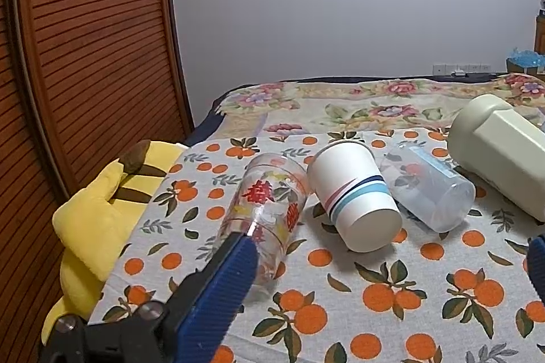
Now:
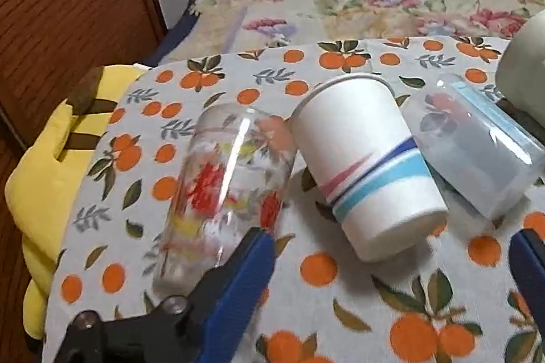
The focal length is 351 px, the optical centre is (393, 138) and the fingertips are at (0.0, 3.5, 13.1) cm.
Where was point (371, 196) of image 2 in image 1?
[350, 203]
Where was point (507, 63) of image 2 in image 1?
[452, 136]
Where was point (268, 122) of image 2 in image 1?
[292, 177]
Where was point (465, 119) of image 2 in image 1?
[425, 175]
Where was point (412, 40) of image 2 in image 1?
[396, 131]
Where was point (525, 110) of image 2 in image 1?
[472, 171]
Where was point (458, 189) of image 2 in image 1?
[419, 218]
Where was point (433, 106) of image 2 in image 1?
[405, 171]
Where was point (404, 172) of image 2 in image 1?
[371, 190]
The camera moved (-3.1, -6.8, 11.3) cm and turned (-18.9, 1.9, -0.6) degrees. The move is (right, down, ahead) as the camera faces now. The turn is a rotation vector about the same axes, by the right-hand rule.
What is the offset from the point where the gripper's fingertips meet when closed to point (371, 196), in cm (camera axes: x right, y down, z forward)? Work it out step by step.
Match in image 1: (350, 203)
Lens distortion: small
Without the rotation = (350, 203) rotated by (18.9, -1.9, 0.6) degrees = (338, 86)
Disparity in y = 86 - 196 = -110 px
Pixels from centre = 86 - 138 = -52 px
Depth = (focal length * move down - pixels from centre * move ahead) / disparity = (351 * (-6.8) - (-52) * 11.3) / (-110) = (-2386.8 - (-587.6)) / (-110) = -1799.2 / (-110) = 16.4 cm
Right of the camera = (x - centre x) * depth / focal length = (371 - 393) * 16.4 / 351 = -1.0 cm
Down from the camera = (y - centre y) * depth / focal length = (196 - 138) * 16.4 / 351 = 2.7 cm
From the fingertips = (right, down, depth) - fingertips = (-1.0, 2.7, 16.4) - (0.0, 3.5, 13.1) = (-1.0, -0.8, 3.3) cm
Is that point where the fingertips would close? no
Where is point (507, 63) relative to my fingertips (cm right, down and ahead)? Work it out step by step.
Match in image 1: (452, 136)
Lens distortion: too large to triangulate
Estimated depth ~ 24.2 cm
Right of the camera ~ 8.3 cm
Down from the camera ~ -5.5 cm
From the fingertips = (right, down, depth) - fingertips = (8.3, -5.5, 24.2) - (0.0, 3.5, 13.1) = (8.3, -9.0, 11.1) cm
Is that point where the fingertips would close? no
